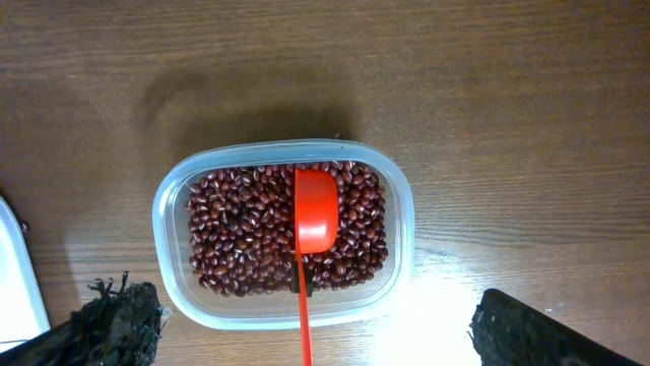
camera to point (441, 249) distance pls
28.9 cm
Give me the depth of point (272, 246).
22.8 cm
Can you tell if point (328, 103) is more than 20 cm away from the camera? Yes or no?
yes
What distance is point (43, 249) from the camera at?
27.8 cm
Quick one: depth of point (358, 200)?
22.5 cm
